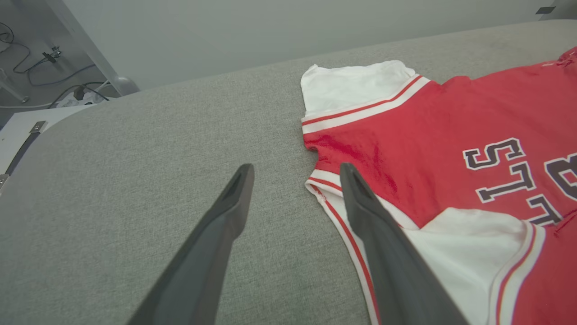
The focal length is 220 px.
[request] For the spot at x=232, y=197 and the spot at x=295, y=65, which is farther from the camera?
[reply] spot at x=295, y=65
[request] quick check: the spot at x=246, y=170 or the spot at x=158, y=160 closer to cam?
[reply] spot at x=246, y=170
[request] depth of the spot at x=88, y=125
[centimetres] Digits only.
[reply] 27.5
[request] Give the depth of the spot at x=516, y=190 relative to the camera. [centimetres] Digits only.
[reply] 18.9
